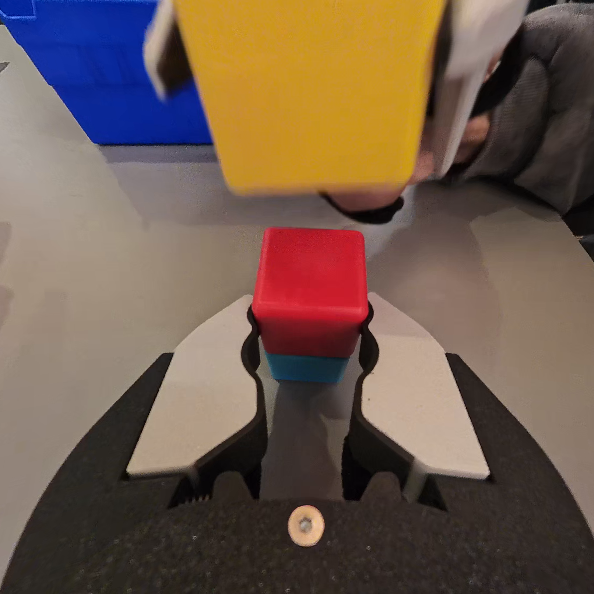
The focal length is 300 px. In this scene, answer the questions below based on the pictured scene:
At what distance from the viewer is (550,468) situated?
0.056m

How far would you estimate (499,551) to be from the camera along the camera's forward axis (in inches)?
1.64

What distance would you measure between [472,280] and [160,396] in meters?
0.216

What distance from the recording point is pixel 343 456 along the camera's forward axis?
148mm

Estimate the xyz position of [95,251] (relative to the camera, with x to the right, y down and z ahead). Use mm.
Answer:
(-151, -33, 235)

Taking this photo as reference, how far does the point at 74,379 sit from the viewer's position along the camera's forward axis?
0.581 feet

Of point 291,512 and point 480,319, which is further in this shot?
point 480,319

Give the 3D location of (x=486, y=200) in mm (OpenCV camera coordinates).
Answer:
(169, -85, 263)

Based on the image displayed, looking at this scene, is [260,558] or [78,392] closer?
[260,558]

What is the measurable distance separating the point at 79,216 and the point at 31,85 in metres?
0.261

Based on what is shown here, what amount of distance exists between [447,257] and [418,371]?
0.567ft

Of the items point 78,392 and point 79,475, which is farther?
point 78,392

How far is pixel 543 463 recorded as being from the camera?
57 mm

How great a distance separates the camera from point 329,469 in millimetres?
145

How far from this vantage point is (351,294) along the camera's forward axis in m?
0.105

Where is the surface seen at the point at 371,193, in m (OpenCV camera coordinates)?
(0.042, -0.057, 0.168)

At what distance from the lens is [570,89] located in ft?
0.677

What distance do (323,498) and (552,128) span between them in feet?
0.976

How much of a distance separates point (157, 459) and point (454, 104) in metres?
0.111

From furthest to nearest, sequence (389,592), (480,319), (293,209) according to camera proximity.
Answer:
(293,209) → (480,319) → (389,592)

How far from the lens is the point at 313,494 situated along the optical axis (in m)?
0.139

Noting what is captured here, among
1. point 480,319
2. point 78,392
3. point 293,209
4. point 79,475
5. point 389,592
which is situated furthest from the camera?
point 293,209

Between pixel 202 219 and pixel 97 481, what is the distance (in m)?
0.222
